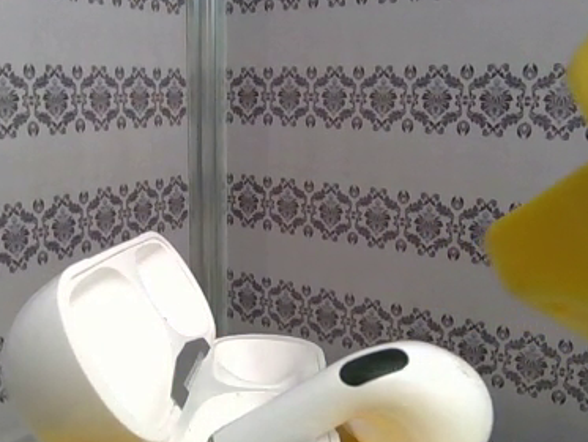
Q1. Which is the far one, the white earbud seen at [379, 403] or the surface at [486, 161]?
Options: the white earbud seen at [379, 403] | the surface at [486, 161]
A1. the surface at [486, 161]

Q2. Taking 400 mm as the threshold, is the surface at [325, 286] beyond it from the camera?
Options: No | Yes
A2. Yes

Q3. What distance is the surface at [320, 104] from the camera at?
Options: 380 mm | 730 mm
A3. 730 mm

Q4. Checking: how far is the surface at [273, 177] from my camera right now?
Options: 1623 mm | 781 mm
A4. 781 mm

